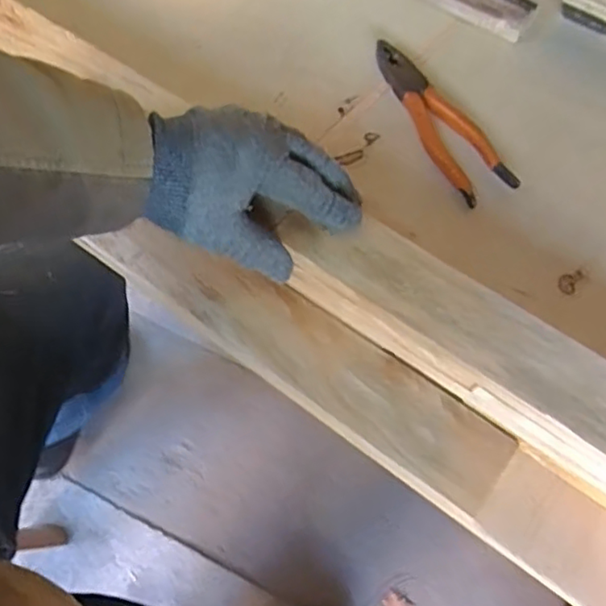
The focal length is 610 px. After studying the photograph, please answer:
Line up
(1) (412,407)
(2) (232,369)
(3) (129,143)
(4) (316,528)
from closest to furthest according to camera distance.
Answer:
(3) (129,143) → (1) (412,407) → (4) (316,528) → (2) (232,369)

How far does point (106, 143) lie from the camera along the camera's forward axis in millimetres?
348

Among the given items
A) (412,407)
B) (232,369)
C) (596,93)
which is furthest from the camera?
(232,369)

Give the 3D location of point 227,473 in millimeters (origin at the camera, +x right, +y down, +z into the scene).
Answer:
(-124, 281, 1006)

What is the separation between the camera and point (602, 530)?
38.7 cm

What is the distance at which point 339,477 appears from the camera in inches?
38.69

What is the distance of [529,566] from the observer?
38.2 cm

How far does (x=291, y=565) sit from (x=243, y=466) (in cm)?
17.4

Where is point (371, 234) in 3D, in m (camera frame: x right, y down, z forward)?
(0.048, -0.047, 0.422)

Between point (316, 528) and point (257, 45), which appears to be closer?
point (257, 45)

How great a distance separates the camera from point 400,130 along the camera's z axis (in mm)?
544

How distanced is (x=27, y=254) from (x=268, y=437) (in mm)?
587

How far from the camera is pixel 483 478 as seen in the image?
392mm

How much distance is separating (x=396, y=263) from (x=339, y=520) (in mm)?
648

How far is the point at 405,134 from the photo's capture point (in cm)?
54.1

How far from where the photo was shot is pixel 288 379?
41.4 centimetres

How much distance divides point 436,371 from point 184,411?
2.367 feet

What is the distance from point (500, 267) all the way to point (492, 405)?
0.446 ft

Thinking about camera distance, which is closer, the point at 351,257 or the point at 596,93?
the point at 351,257

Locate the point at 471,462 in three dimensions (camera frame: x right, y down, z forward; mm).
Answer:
(110, 104, 397)

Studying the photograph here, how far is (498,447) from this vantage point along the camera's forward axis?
0.399 metres

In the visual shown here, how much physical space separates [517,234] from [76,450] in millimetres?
795

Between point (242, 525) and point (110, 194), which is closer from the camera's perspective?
point (110, 194)
